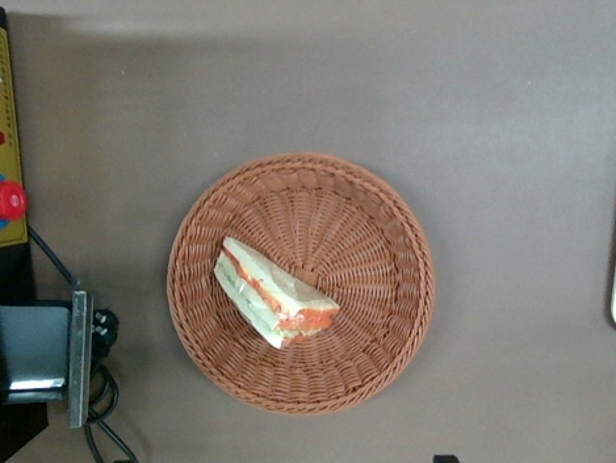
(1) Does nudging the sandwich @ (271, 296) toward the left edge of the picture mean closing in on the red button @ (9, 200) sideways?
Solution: yes
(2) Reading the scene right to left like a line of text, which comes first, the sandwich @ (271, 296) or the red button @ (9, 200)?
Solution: the sandwich
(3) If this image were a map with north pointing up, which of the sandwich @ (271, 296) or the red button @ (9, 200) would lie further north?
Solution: the red button
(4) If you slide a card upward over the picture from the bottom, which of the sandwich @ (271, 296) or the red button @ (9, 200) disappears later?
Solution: the red button
